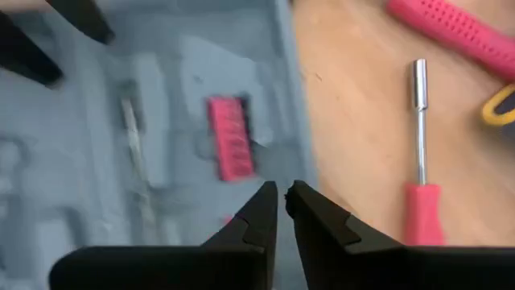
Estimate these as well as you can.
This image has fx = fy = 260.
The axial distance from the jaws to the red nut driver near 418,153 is 6.4 centimeters.
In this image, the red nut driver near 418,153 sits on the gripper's right.
